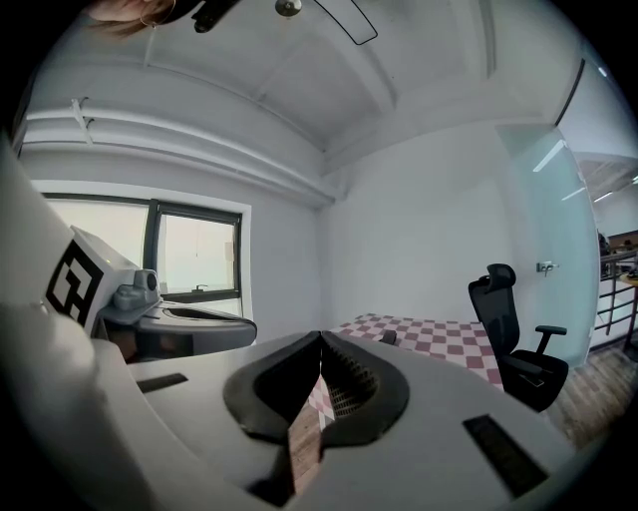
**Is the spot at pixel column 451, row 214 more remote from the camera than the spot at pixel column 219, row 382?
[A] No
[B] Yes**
B

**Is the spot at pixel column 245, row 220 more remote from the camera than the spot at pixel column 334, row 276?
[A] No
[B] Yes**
A

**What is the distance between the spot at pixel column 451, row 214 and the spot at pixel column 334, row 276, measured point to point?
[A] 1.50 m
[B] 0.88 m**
A

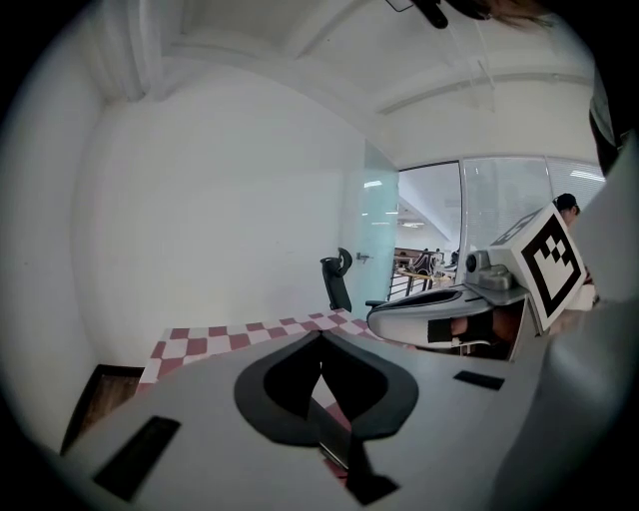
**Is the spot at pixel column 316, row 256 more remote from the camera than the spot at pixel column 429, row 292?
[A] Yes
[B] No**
A

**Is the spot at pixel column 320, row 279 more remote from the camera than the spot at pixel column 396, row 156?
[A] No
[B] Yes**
A

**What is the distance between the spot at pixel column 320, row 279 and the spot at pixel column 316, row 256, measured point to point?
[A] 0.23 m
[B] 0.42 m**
A

